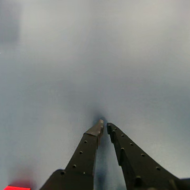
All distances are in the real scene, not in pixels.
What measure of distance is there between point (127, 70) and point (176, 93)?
0.07m

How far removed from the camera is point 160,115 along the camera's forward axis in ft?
0.45

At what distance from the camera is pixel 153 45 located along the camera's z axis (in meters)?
0.14

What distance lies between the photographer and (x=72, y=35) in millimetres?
136

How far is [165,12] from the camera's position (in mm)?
144

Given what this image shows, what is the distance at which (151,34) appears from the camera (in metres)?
0.14

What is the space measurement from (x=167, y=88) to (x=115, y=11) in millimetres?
130

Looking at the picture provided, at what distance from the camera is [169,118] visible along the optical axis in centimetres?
13.6

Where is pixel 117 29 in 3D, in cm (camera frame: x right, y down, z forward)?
(3.2, -9.3, 14.0)

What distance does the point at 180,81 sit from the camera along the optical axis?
140mm

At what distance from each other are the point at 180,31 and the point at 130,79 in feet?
0.33

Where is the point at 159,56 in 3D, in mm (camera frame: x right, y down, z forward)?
(89, -54, 141)

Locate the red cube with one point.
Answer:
[18, 189]

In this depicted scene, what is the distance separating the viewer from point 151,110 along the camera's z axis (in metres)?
0.14

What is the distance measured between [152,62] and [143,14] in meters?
0.07
